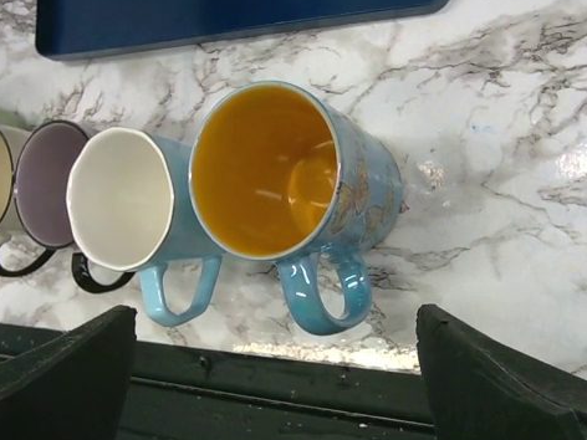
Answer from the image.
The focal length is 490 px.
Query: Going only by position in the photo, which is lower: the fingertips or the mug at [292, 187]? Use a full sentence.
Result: The fingertips are lower in the photo.
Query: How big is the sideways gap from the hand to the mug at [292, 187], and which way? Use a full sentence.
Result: In the left-right direction, the mug at [292, 187] is displaced from the claw by 6 millimeters right.
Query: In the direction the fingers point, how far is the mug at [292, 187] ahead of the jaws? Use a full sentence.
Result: Measured along the approach axis, the fingertips are short of the mug at [292, 187] by 169 millimeters.
